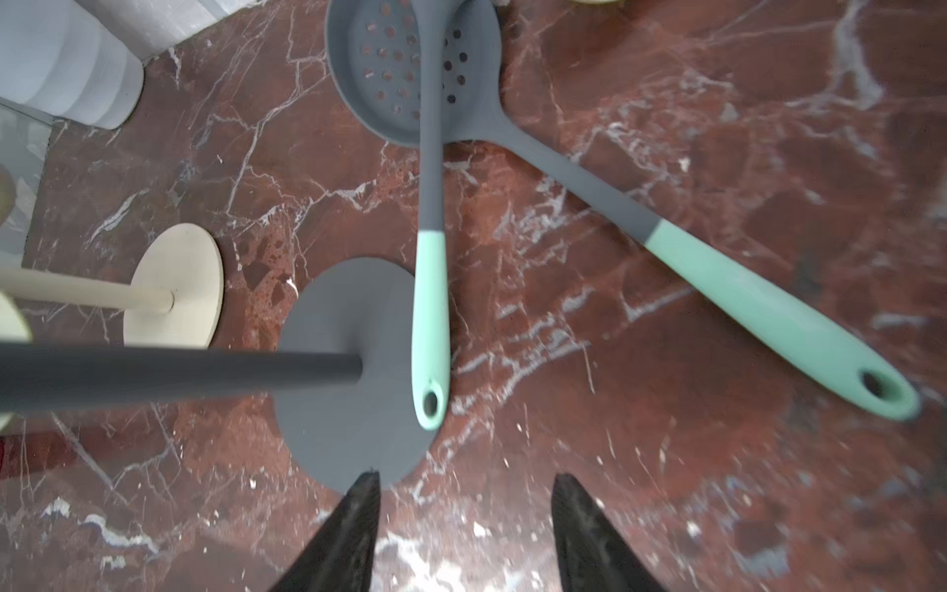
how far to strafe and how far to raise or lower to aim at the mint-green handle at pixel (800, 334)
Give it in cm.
right 13.4 cm and up 1.7 cm
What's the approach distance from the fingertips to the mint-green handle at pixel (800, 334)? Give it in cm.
5.1 cm
